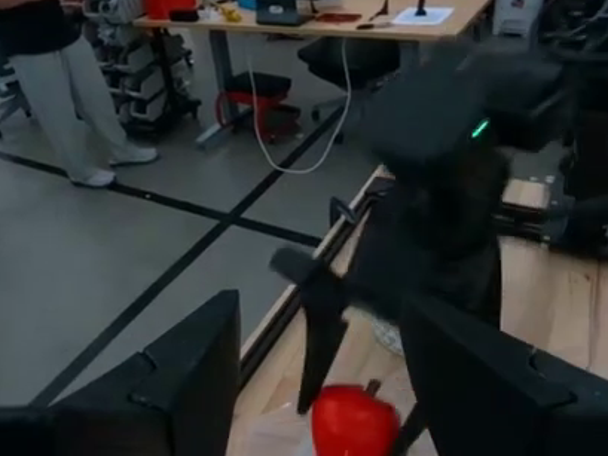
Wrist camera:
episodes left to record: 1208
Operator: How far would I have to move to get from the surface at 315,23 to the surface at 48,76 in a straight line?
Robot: My estimate is 140 centimeters.
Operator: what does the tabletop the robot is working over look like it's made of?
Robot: Looks like wood
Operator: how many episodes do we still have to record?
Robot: There are 1208 episodes left to record.
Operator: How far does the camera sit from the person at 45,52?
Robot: About 232 centimeters from the camera.
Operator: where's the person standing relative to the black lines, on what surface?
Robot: They're standing on the grey floor, next to one of the black lines.
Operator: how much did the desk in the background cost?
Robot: Can't tell from a photo
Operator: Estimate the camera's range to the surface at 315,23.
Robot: Maybe 250 centimeters.
